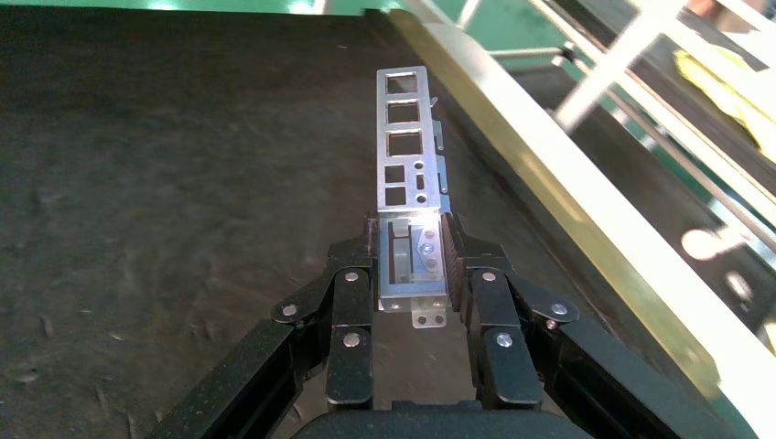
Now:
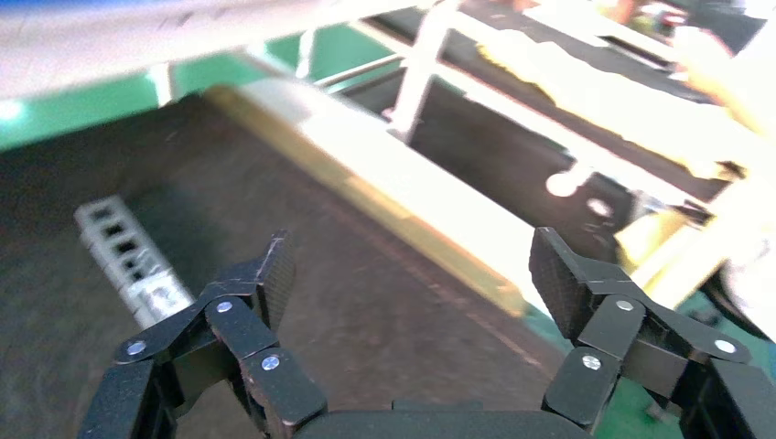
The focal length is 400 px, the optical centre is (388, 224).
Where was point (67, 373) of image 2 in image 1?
[189, 270]
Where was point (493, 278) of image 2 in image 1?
[675, 332]
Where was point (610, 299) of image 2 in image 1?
on the gripper
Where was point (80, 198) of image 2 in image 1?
[243, 83]
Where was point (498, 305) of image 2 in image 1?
[678, 370]
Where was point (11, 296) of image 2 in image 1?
[155, 161]
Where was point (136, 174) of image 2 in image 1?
[302, 74]
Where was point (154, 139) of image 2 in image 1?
[326, 45]
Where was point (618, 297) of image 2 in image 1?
on the gripper
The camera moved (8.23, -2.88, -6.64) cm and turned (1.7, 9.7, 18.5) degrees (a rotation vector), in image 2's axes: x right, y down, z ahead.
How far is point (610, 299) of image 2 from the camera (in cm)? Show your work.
In image 1: it moves with the camera, so can't triangulate
Estimated depth ≈ 10.9 cm
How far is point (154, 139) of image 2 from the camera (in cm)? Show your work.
In image 1: (326, 45)
Lens distortion: small
Without the rotation = (326, 45) rotated by (-1.7, -9.7, -18.5) degrees = (201, 91)
Disparity in y = 91 − 139 = -48 px
Pixels from centre = 91 − 224 = -133 px
Depth = (focal length × move down − pixels from centre × move ahead) / disparity = (400 × (-2.88) − (-133) × (-6.64)) / (-48) = (-1152 − 883.12) / (-48) = -2035.12 / (-48) = 42.4 cm
